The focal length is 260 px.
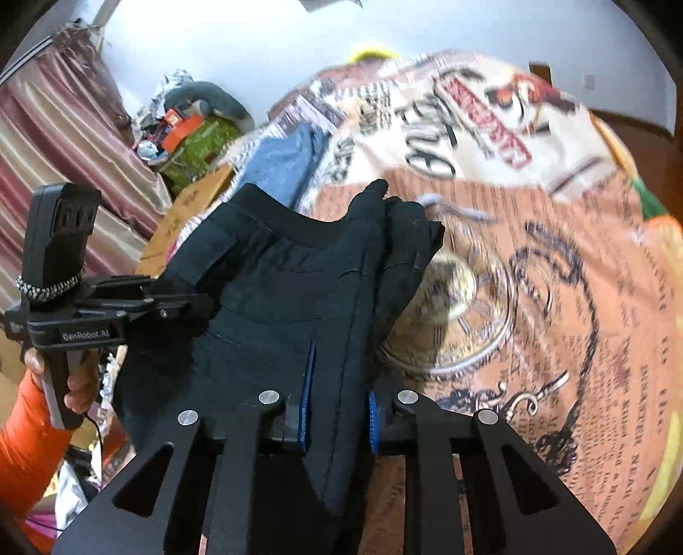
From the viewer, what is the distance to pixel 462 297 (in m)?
0.173

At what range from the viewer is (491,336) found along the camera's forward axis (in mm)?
147

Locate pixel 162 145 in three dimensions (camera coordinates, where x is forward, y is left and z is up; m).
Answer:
(1.188, 1.032, 0.834)

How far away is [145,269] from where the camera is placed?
2.251ft

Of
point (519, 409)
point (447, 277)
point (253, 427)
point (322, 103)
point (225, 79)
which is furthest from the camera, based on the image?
point (225, 79)

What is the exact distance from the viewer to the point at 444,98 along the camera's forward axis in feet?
1.138

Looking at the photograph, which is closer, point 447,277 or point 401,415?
point 401,415

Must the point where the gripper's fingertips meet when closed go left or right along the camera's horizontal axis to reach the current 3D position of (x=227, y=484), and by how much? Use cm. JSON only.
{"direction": "left", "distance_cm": 2.5}

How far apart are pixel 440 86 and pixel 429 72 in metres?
0.075

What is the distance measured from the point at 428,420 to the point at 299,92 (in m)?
0.776

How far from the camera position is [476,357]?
144mm

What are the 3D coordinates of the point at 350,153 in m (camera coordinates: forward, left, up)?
(0.335, -0.024, 0.180)

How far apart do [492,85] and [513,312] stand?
1.254ft

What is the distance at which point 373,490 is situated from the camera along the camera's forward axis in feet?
0.365

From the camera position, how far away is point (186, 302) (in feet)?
0.574

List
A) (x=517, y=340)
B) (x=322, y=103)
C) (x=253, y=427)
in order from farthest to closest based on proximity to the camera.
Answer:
1. (x=322, y=103)
2. (x=517, y=340)
3. (x=253, y=427)

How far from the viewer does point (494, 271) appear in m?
0.161

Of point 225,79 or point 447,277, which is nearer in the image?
point 447,277

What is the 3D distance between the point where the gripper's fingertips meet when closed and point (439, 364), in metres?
0.071

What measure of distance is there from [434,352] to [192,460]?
0.149m

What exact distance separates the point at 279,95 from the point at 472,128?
1.464 m

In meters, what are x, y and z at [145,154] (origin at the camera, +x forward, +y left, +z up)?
(1.343, 1.325, 0.905)

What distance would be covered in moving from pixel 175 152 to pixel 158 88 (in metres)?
0.607

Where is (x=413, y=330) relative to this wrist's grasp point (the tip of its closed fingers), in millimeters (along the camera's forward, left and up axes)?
(46, -54, 4)

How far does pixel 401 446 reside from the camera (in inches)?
2.51

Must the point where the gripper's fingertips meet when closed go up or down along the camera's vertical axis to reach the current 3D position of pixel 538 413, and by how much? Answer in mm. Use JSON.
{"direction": "down", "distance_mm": 41}

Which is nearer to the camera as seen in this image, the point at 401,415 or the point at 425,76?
the point at 401,415
